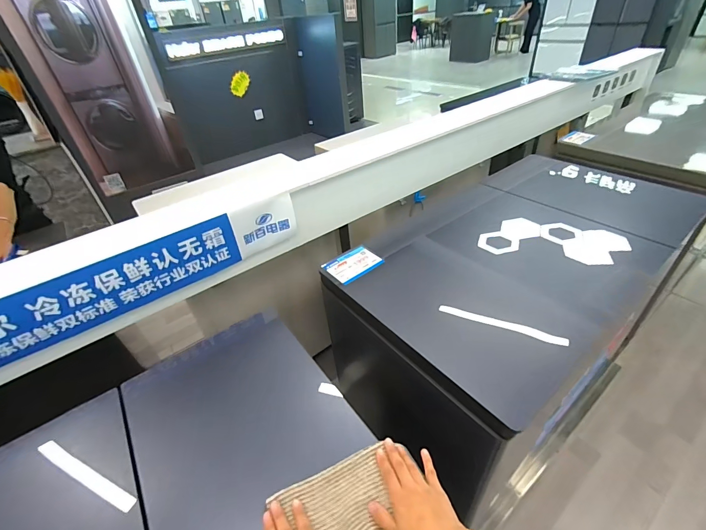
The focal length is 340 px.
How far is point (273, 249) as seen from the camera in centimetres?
102.0

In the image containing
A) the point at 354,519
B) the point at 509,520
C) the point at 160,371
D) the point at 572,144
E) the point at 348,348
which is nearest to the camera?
the point at 354,519

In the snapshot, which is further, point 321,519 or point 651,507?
point 651,507

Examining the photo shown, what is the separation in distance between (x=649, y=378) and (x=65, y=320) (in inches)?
89.56

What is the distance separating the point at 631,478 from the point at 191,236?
177.5 centimetres

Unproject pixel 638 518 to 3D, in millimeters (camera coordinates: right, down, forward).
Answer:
(1031, 915, 1219)

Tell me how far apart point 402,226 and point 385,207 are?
185mm

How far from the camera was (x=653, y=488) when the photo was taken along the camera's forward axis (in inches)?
49.80

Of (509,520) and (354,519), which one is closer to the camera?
(354,519)

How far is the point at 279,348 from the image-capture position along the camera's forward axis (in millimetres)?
1078

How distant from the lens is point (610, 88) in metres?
2.07

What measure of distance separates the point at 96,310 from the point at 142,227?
0.38 metres

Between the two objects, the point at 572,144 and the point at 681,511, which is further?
the point at 572,144

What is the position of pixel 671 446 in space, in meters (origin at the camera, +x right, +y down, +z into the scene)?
(1.299, 0.738, 1.375)

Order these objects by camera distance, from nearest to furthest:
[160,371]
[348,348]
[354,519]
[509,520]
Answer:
[354,519]
[160,371]
[348,348]
[509,520]

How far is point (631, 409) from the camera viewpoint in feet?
5.05

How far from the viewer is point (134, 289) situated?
0.77 m

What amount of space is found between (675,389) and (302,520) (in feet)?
6.39

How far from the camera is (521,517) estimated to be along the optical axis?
1.26 meters

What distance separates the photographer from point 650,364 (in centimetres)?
166.9

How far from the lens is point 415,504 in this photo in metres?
0.45

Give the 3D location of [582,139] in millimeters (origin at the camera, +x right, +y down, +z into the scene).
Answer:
(1077, -587, 1586)

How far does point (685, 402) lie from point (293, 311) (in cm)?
182.7
